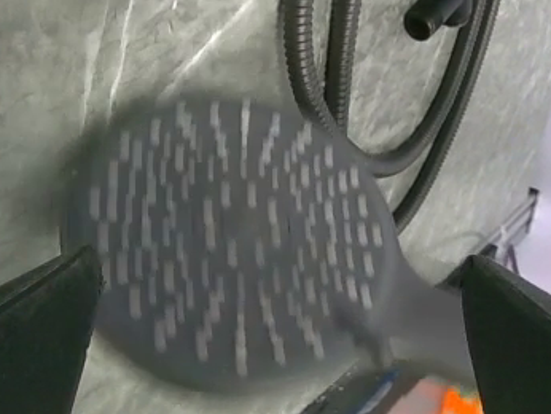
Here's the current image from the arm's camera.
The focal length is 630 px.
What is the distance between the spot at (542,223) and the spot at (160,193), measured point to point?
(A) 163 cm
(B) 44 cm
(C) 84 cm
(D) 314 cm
C
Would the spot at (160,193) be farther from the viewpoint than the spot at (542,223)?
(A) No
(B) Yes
A
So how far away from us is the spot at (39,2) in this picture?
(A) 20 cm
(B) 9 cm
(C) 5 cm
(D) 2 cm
A
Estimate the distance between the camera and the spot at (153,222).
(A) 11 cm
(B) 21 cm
B
